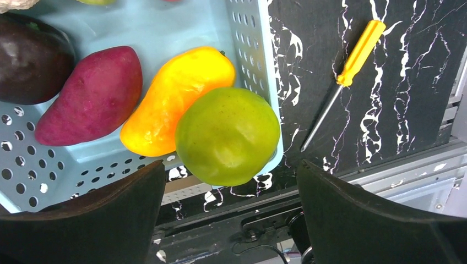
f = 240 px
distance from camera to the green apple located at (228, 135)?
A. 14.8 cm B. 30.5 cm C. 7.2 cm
A.
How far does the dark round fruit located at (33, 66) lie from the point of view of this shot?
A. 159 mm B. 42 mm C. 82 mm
A.
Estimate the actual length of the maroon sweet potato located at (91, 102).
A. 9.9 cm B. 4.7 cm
A.
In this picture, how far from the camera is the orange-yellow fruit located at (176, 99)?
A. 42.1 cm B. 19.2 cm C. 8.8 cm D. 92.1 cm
B.
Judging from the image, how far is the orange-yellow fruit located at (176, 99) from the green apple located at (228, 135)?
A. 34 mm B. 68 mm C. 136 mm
B.
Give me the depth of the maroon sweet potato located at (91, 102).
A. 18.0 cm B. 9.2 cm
A.
